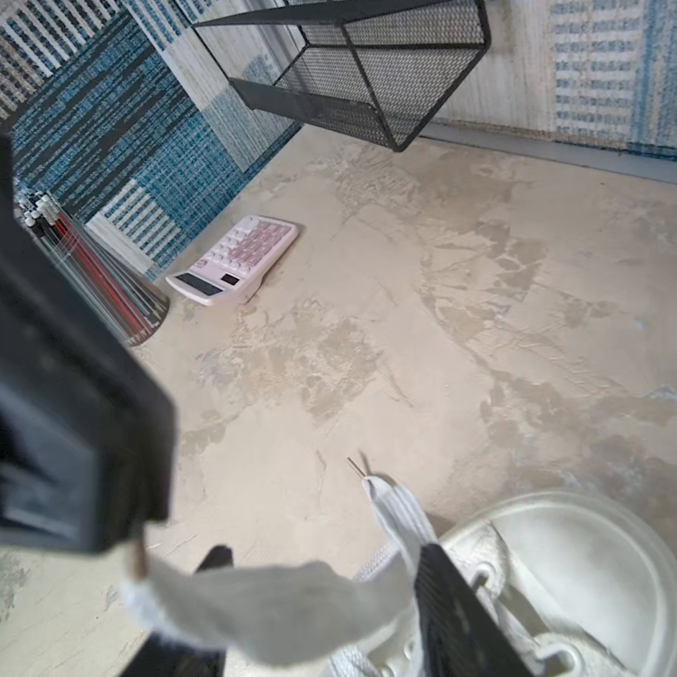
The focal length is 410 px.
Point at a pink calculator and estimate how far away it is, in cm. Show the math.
Location: (224, 277)
Opposite edges: (192, 299), (292, 223)
Span in the image = √((292 − 192)² + (299 − 223)²) = 126 px
Real span ≈ 14.5 cm
Distance from the camera = focal length × real span ÷ span in the image = 410 × 14.5 ÷ 126 = 47.2 cm
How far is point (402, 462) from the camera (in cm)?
28.8
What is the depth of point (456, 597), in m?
0.076
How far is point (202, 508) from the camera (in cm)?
35.5
